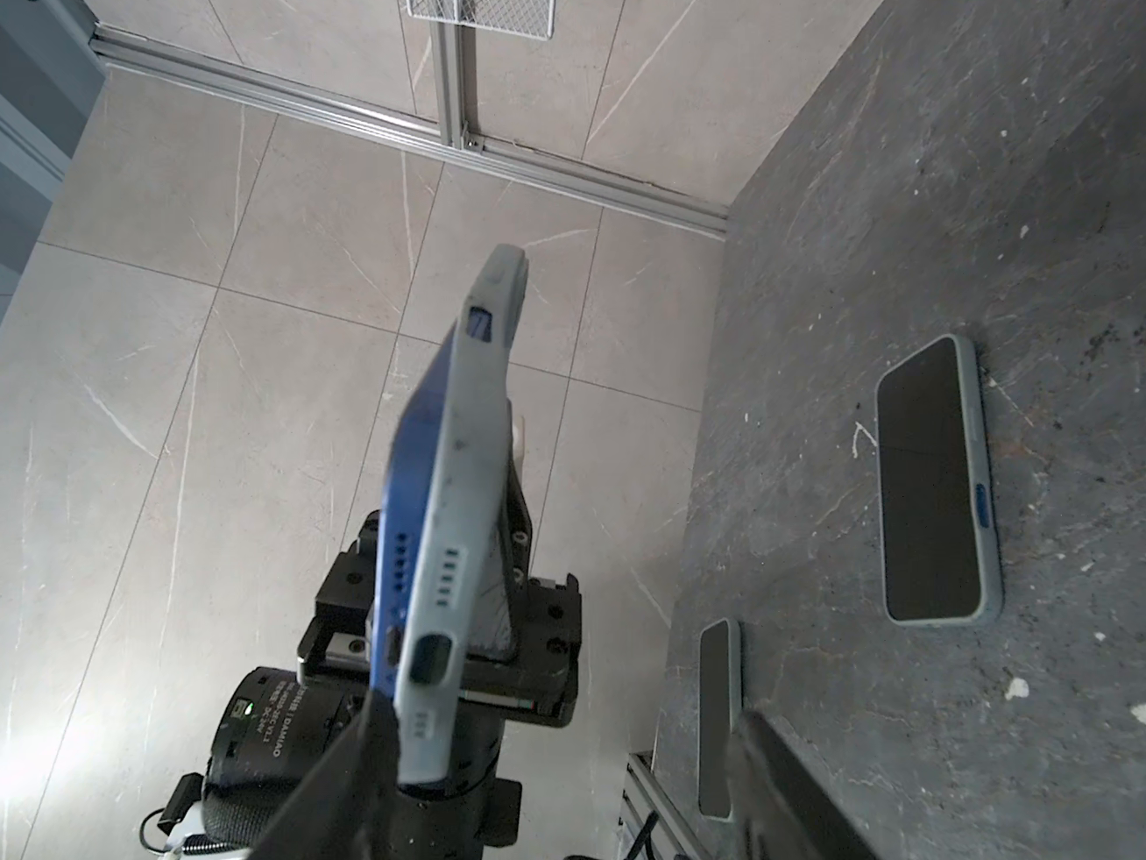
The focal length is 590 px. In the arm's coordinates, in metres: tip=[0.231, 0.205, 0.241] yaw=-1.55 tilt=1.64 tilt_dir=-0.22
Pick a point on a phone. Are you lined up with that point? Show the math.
Phone: pixel (939, 556)
Going straight down, the gripper lands at: (554, 734)
Gap right in the image ≈ -0.016 m (measured parallel to the ground, though from here the point appears right of the landing spot)
Gap up in the image ≈ 0.204 m
Image right, in the arm's axes = (cos(yaw), sin(yaw)) = (cos(-1.55), sin(-1.55)) = (0.021, -1.000)
Image up, in the arm's axes = (-sin(yaw), cos(yaw)) = (1.000, 0.021)
Move = gap right · image right + gap up · image up = -0.016 · (0.021, -1.000) + 0.204 · (1.000, 0.021) = (0.204, 0.020) m
New position = tip + move = (0.231, 0.205) + (0.204, 0.020) = (0.435, 0.225) m
Length of the move = √(0.204² + 0.020²) = 0.205 m
Lined up (within 0.02 m)? 0.205 ≥ 0.02, so no
